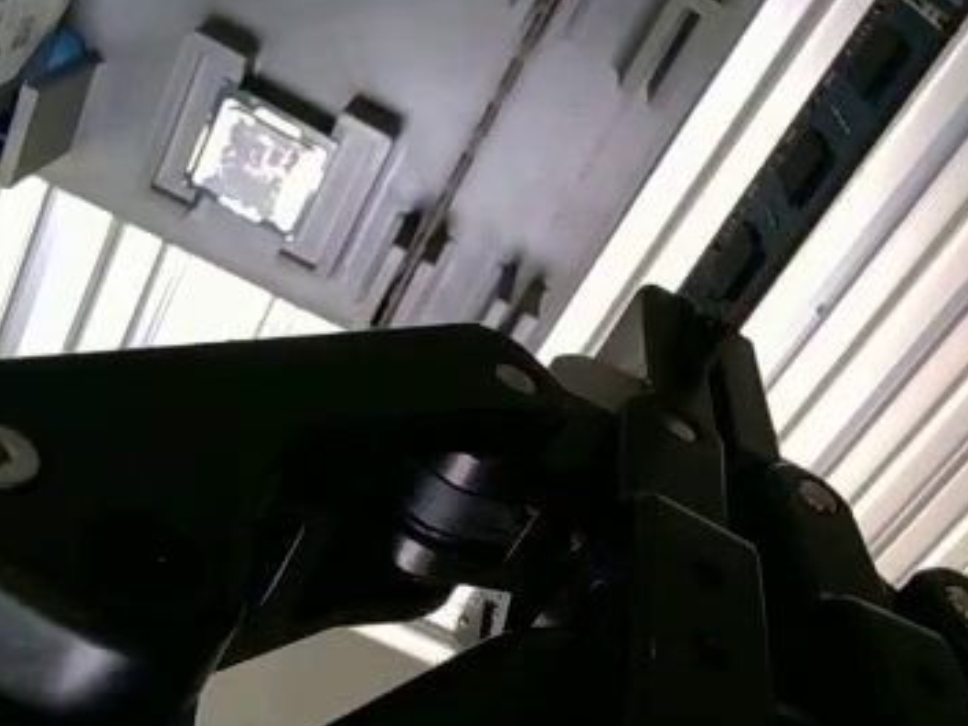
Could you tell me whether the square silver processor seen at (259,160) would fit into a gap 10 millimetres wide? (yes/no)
No.
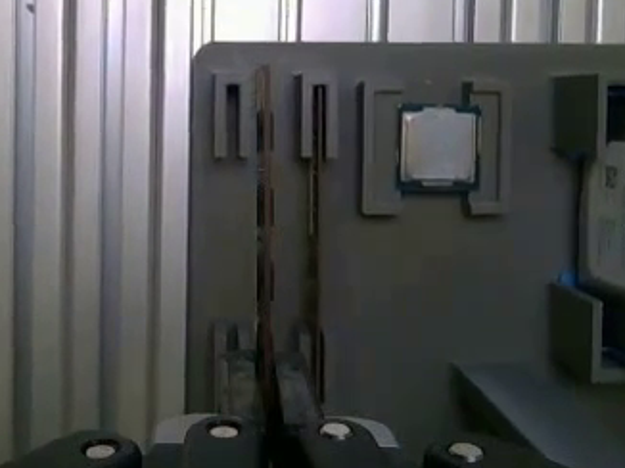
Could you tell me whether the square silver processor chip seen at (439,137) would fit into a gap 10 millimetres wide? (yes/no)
No.
